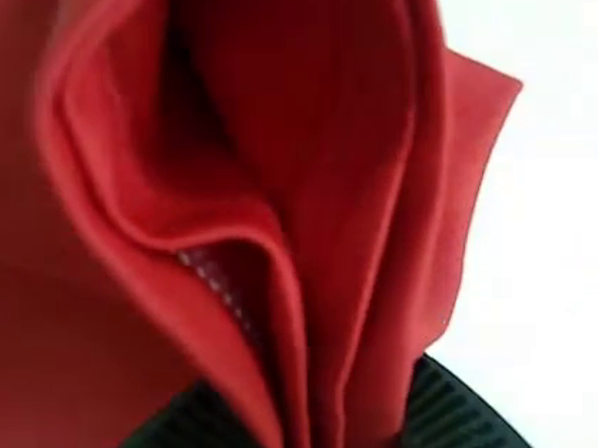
[INFO] the surface at (538, 307) depth value: 0.331 m.
[INFO] measured depth of the surface at (228, 444): 0.100 m.
[INFO] more distant of the surface at (462, 42) / the surface at (314, 392): The surface at (462, 42).
